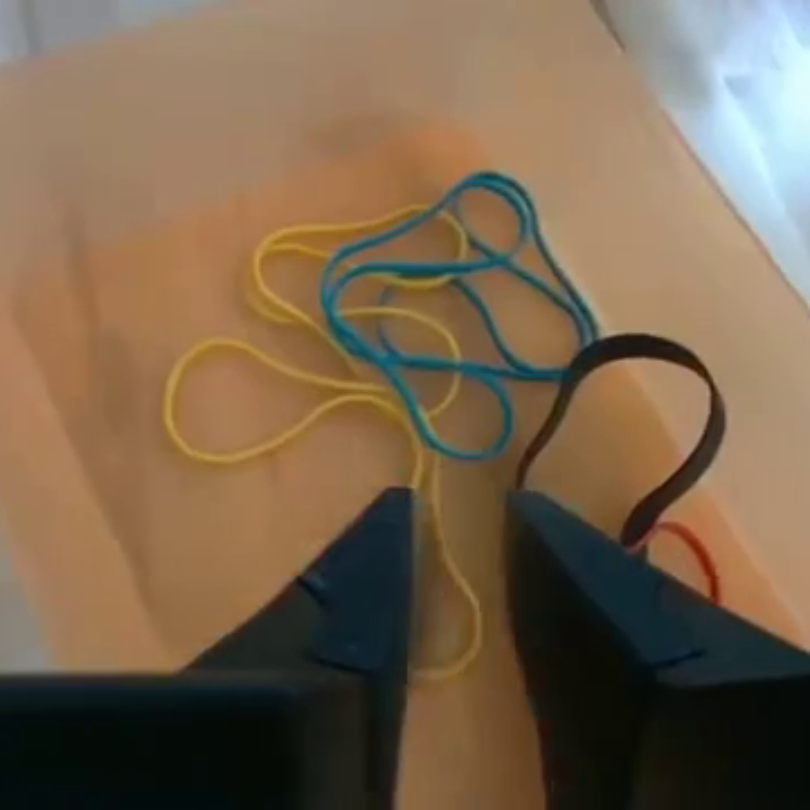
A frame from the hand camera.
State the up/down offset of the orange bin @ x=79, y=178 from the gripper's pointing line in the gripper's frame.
4.0 centimeters up
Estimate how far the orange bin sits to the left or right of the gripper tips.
11.5 centimeters to the left
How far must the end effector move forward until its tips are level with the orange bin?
14.9 centimeters
